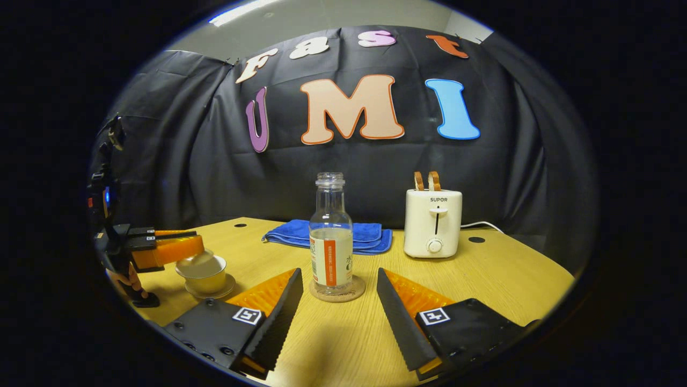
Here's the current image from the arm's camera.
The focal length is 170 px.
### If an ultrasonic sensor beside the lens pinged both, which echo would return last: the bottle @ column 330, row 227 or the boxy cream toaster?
the boxy cream toaster

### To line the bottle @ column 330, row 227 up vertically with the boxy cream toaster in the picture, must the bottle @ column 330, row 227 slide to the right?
yes

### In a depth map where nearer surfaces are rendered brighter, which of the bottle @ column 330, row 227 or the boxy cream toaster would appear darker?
the boxy cream toaster

